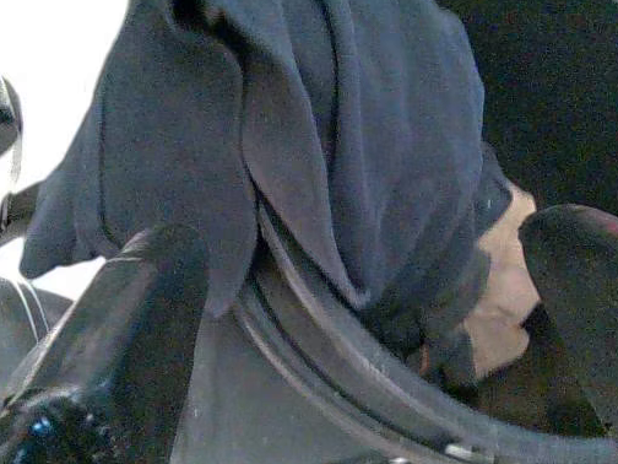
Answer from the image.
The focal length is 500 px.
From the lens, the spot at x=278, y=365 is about 19.2 centimetres away.
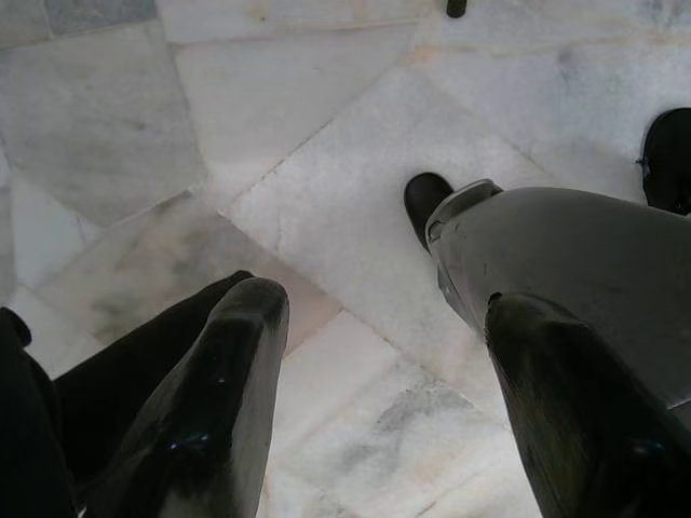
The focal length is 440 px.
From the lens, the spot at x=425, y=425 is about 67.9 centimetres away.
